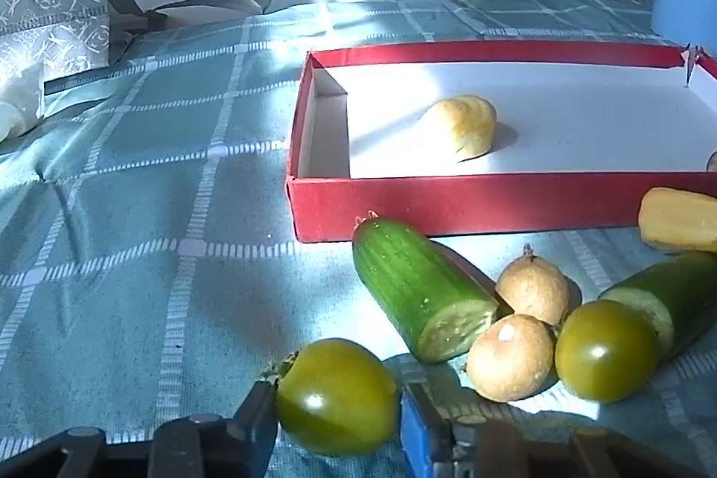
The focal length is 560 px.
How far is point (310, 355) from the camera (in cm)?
14.8
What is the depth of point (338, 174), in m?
0.300
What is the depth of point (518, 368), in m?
0.168
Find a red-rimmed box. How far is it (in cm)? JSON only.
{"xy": [600, 124], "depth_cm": 33.0}
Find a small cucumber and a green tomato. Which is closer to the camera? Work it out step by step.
Small cucumber: at (438, 309), depth ~ 17.7 cm
Green tomato: at (335, 397), depth ~ 13.8 cm
Comparison: 13.8 < 17.7
Closer: green tomato
